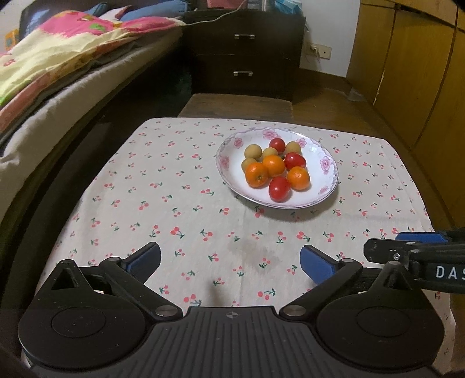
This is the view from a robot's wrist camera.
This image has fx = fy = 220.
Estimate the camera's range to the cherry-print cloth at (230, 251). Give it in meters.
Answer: Estimated at 0.254 m.
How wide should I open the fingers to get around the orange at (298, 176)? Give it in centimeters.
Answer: Around 3.1 cm across.
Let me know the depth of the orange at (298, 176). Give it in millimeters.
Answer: About 297 mm.
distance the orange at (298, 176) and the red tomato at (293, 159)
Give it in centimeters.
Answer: Best guess: 3.7 cm.
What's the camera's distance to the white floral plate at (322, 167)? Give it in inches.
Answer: I'd estimate 12.9 in.
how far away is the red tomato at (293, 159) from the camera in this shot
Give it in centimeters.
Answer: About 32.1 cm.
